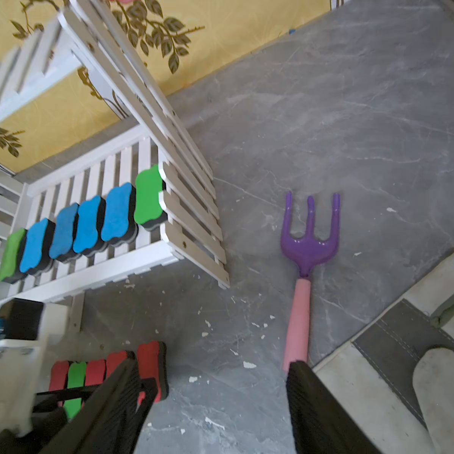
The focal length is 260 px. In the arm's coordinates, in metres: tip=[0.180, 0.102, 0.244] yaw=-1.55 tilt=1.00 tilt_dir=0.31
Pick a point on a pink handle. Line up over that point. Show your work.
Pink handle: at (297, 336)
Spot straight below the gripper: (293, 371)
Gap right in the image ≈ 0.011 m
Gap up in the image ≈ 0.033 m
Image right, in the arm's axes = (cos(yaw), sin(yaw)) = (cos(-1.55), sin(-1.55)) = (0.021, -1.000)
Image up, in the arm's axes = (-sin(yaw), cos(yaw)) = (1.000, 0.021)
Move = gap right × image right + gap up × image up = 0.011 × (0.021, -1.000) + 0.033 × (1.000, 0.021) = (0.033, -0.010) m
Goal = tip + move = (0.180, 0.102) + (0.033, -0.010) = (0.213, 0.092) m
Length of the move = √(0.033² + (-0.010)²) = 0.034 m
Lined up already (within 0.02 m)? 0.034 ≥ 0.02, so no
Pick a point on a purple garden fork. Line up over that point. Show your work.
Purple garden fork: at (310, 252)
Spot straight below the gripper: (293, 371)
Gap right in the image ≈ 0.039 m
Gap up in the image ≈ 0.128 m
Image right, in the arm's axes = (cos(yaw), sin(yaw)) = (cos(-1.55), sin(-1.55)) = (0.021, -1.000)
Image up, in the arm's axes = (-sin(yaw), cos(yaw)) = (1.000, 0.021)
Move = gap right × image right + gap up × image up = 0.039 × (0.021, -1.000) + 0.128 × (1.000, 0.021) = (0.129, -0.036) m
Goal = tip + move = (0.180, 0.102) + (0.129, -0.036) = (0.309, 0.066) m
Length of the move = √(0.129² + (-0.036)²) = 0.134 m
Lined up already (within 0.02 m)? 0.134 ≥ 0.02, so no
